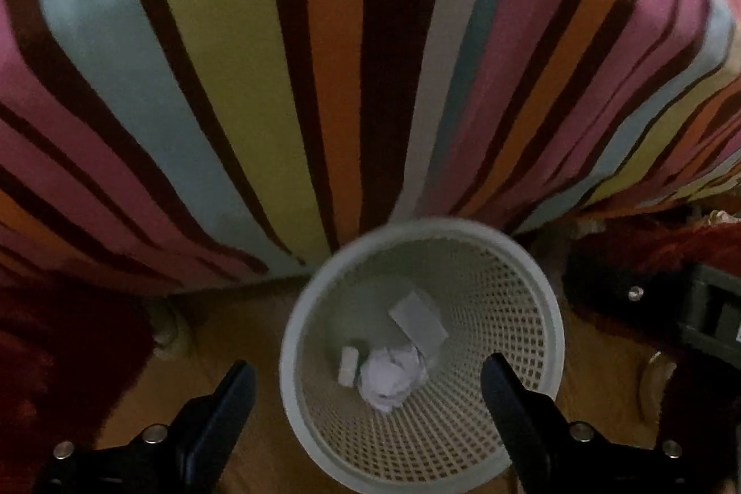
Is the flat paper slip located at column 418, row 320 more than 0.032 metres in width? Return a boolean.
True
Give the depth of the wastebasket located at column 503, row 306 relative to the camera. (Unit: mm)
Looks like 354 millimetres.
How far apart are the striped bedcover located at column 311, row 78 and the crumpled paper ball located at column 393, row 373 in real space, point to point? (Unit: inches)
I get 13.8 inches.
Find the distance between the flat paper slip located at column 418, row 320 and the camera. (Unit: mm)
Looks like 465 millimetres.
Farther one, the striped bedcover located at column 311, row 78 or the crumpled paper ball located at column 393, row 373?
Farther: the crumpled paper ball
